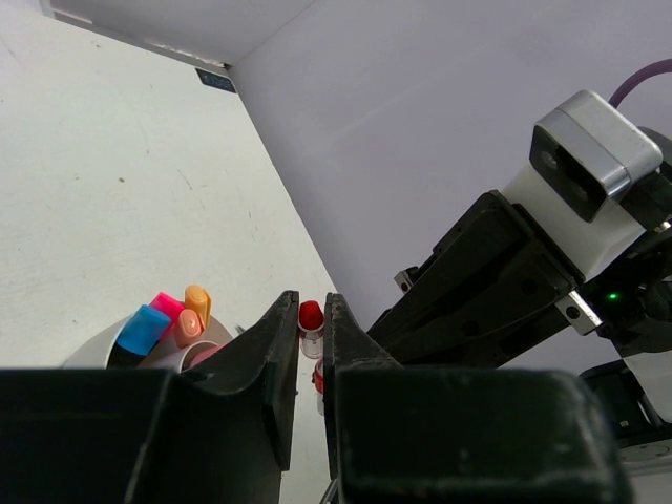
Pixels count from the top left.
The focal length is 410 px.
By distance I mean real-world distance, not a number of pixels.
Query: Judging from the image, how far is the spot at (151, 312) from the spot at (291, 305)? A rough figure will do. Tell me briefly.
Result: roughly 22 cm
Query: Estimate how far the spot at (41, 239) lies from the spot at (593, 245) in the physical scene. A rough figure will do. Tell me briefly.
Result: Just about 43 cm.
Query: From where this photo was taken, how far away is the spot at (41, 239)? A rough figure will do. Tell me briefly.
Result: It's about 38 cm away.
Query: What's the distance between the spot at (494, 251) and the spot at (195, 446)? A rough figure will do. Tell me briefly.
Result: ~18 cm
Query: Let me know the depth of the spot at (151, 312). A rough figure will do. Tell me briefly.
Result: It's roughly 31 cm from the lens.
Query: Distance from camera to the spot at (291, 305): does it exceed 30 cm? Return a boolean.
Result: False
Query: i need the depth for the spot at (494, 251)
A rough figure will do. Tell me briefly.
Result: The depth is 19 cm.
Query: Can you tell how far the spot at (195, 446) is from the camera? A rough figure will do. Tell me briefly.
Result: Close to 4 cm.
